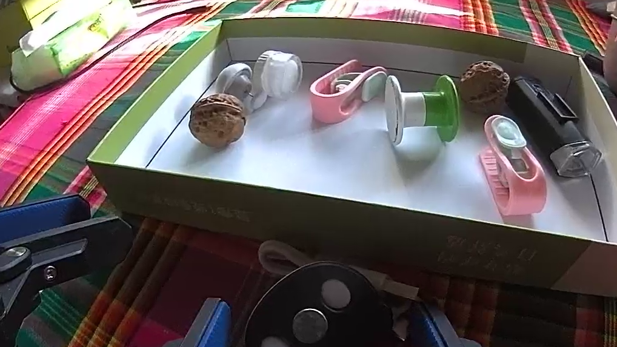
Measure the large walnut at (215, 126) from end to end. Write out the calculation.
Real span ≈ 2.8 cm
Endpoints: (212, 147), (222, 93)
Span in pixels = √((222 − 212)² + (147 − 93)²) = 55 px
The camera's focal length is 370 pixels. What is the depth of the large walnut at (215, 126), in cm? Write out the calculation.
Depth = focal length × real span / span in pixels = 370 × 2.8 / 55 = 18.8 cm
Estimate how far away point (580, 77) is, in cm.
17.1
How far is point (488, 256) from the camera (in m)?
0.119
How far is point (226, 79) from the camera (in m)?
0.196
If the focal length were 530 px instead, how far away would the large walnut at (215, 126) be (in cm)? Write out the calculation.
Depth = focal length × real span / span in pixels = 530 × 2.8 / 55 = 27.0 cm
